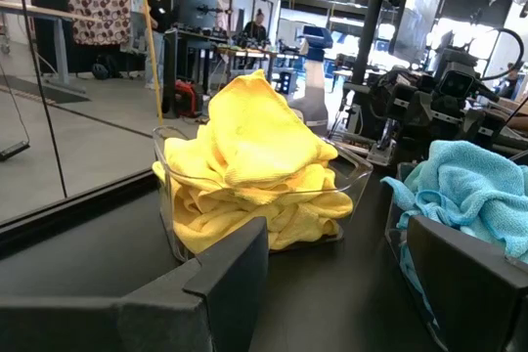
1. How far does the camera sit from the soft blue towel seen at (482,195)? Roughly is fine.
285 mm
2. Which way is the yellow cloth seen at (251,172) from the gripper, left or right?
left
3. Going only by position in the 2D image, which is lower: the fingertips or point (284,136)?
the fingertips
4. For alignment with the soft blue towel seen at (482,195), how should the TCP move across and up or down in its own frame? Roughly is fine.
147 mm to the right / 55 mm down
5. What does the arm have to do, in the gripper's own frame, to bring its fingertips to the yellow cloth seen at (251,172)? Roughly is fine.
63 mm to the left / 39 mm down / 183 mm forward
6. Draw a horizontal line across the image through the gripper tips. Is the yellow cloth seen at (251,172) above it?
yes
